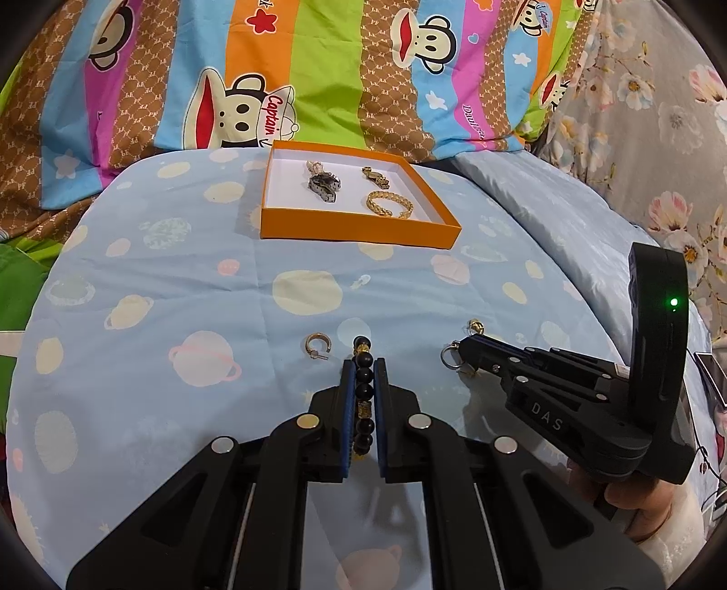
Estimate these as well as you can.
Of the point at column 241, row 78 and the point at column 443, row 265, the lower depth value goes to the point at column 443, row 265.
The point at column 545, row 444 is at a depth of seventeen centimetres.
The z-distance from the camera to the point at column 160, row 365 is fourteen centimetres.
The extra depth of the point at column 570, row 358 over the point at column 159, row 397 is three centimetres.
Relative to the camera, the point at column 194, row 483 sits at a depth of five centimetres.
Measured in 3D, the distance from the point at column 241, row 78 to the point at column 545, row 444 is sixty-four centimetres.
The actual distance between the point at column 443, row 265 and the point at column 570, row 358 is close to sixteen centimetres.
